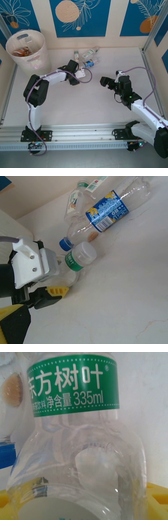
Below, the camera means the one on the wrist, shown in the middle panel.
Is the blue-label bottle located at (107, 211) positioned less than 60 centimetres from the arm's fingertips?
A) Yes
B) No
A
